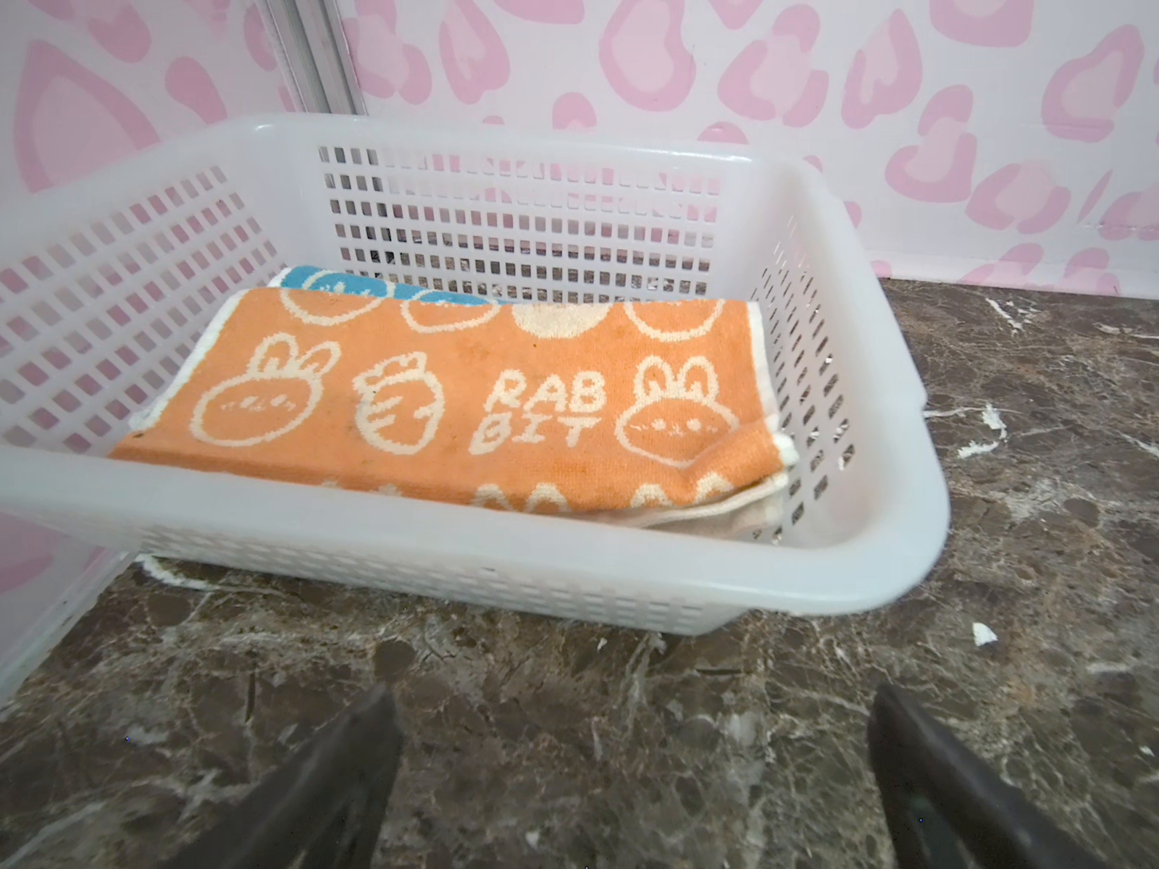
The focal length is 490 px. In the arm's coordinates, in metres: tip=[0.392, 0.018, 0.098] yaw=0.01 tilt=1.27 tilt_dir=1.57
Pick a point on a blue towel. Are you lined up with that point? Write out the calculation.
Blue towel: pixel (302, 276)
Spot straight below the gripper: (615, 821)
Error right in the image ≈ -0.179 m
Error up in the image ≈ 0.225 m
Image right, in the arm's axes = (cos(yaw), sin(yaw)) = (cos(0.01), sin(0.01)) = (1.000, 0.010)
Image up, in the arm's axes = (-sin(yaw), cos(yaw)) = (-0.010, 1.000)
Move = error right · image right + error up · image up = -0.179 · (1.000, 0.010) + 0.225 · (-0.010, 1.000) = (-0.181, 0.223) m
New position = tip + move = (0.392, 0.018) + (-0.181, 0.223) = (0.211, 0.241) m
Length of the move = √((-0.181)² + 0.223²) = 0.287 m
Lined up (within 0.02 m)? 0.287 ≥ 0.02, so no
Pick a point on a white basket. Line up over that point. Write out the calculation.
White basket: pixel (99, 273)
Spot straight below the gripper: (615, 821)
Error right in the image ≈ -0.239 m
Error up in the image ≈ 0.178 m
Image right, in the arm's axes = (cos(yaw), sin(yaw)) = (cos(0.01), sin(0.01)) = (1.000, 0.010)
Image up, in the arm's axes = (-sin(yaw), cos(yaw)) = (-0.010, 1.000)
Move = error right · image right + error up · image up = -0.239 · (1.000, 0.010) + 0.178 · (-0.010, 1.000) = (-0.241, 0.176) m
New position = tip + move = (0.392, 0.018) + (-0.241, 0.176) = (0.151, 0.194) m
Length of the move = √((-0.241)² + 0.176²) = 0.298 m
Already lined up (within 0.02 m)? 0.298 ≥ 0.02, so no
